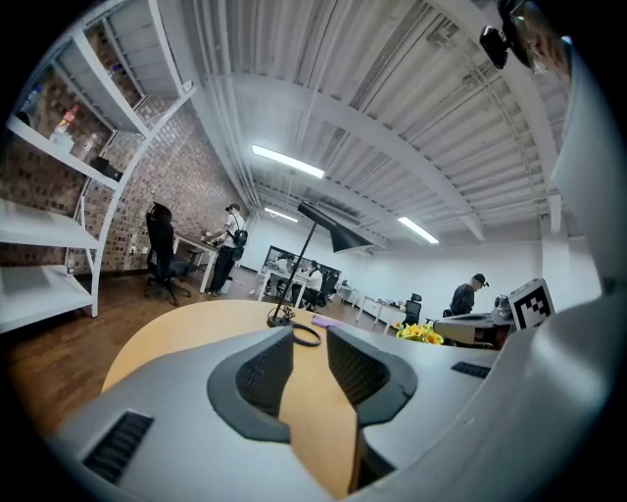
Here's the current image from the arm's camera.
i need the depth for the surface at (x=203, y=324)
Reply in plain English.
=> 33 cm or so.
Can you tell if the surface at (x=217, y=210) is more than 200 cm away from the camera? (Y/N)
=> Y
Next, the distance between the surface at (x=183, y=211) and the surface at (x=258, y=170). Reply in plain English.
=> That's roughly 229 cm.
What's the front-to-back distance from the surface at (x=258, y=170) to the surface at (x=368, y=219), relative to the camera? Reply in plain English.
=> 78 cm.
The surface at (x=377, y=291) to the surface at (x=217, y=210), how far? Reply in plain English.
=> Roughly 573 cm in a straight line.
